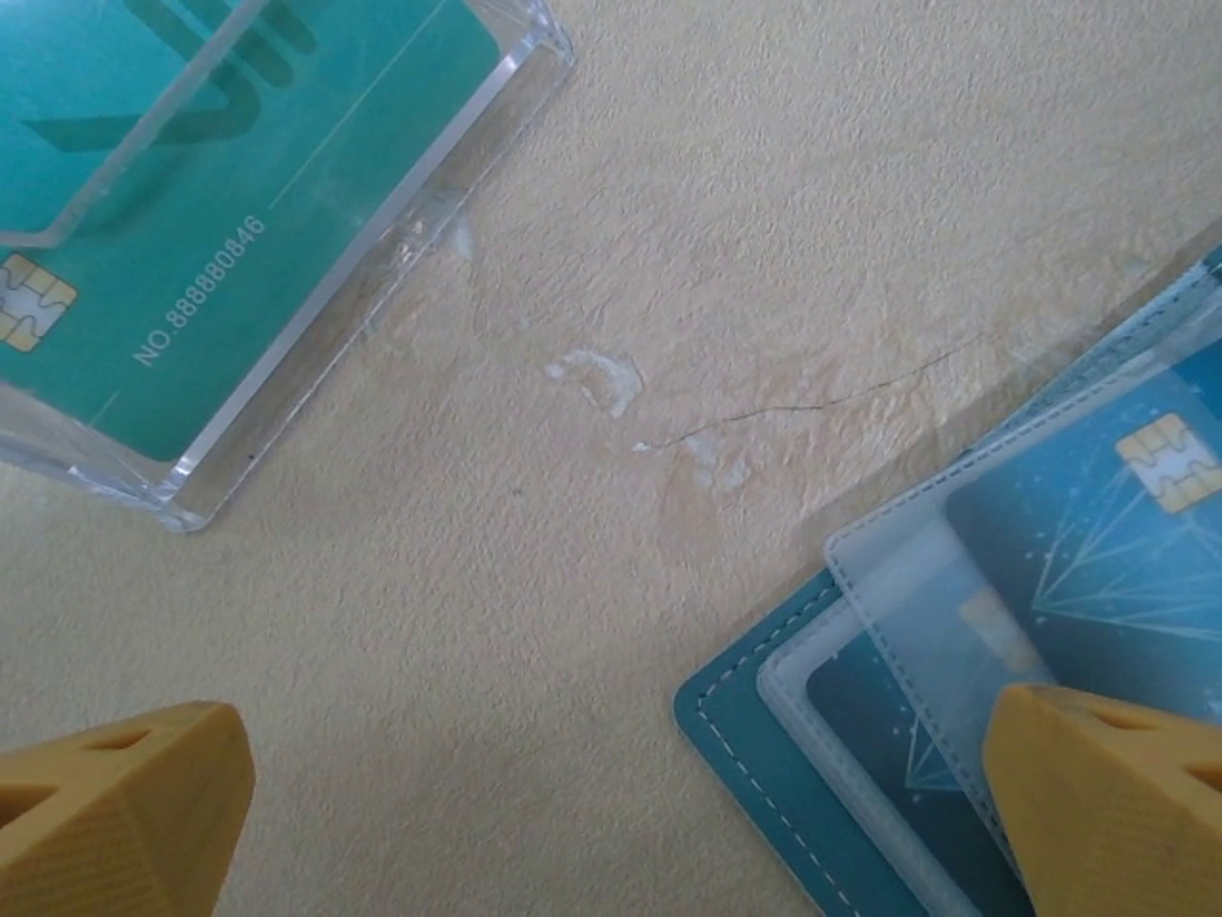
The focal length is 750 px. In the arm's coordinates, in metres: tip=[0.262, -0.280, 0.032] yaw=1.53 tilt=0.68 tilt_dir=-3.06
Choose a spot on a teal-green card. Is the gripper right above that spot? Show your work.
Teal-green card: at (142, 323)
Where the gripper would land: (619, 711)
Error right in the image ≈ -0.067 m
Error up in the image ≈ 0.054 m
Image right, in the arm's axes = (cos(yaw), sin(yaw)) = (cos(1.53), sin(1.53)) = (0.041, 0.999)
Image up, in the arm's axes = (-sin(yaw), cos(yaw)) = (-0.999, 0.041)
Move = error right × image right + error up × image up = -0.067 × (0.041, 0.999) + 0.054 × (-0.999, 0.041) = (-0.057, -0.065) m
New position = tip + move = (0.262, -0.280) + (-0.057, -0.065) = (0.205, -0.345) m
Distance to move = √((-0.057)² + (-0.065)²) = 0.086 m
Lined up (within 0.02 m)? 0.086 ≥ 0.02, so no
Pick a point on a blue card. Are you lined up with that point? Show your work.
Blue card: at (1093, 533)
Where the gripper would land: (619, 711)
Error right in the image ≈ 0.063 m
Error up in the image ≈ 0.025 m
Image right, in the arm's axes = (cos(yaw), sin(yaw)) = (cos(1.53), sin(1.53)) = (0.041, 0.999)
Image up, in the arm's axes = (-sin(yaw), cos(yaw)) = (-0.999, 0.041)
Move = error right × image right + error up × image up = 0.063 × (0.041, 0.999) + 0.025 × (-0.999, 0.041) = (-0.022, 0.064) m
New position = tip + move = (0.262, -0.280) + (-0.022, 0.064) = (0.240, -0.216) m
Distance to move = √((-0.022)² + 0.064²) = 0.068 m
Lined up (within 0.02 m)? 0.068 ≥ 0.02, so no
